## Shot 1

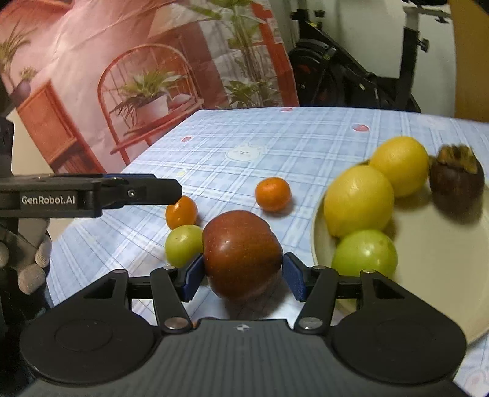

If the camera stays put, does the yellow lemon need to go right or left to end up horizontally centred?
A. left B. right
A
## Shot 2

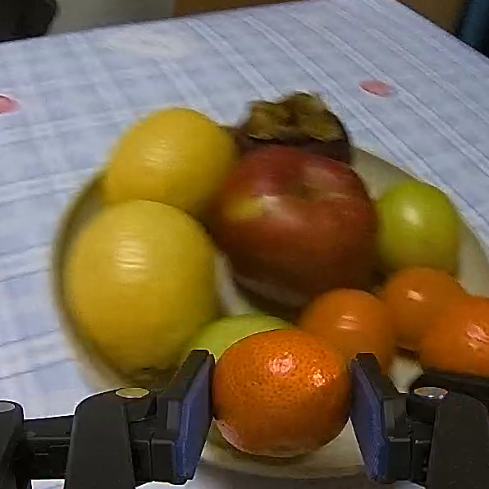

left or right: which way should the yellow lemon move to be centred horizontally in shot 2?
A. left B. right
B
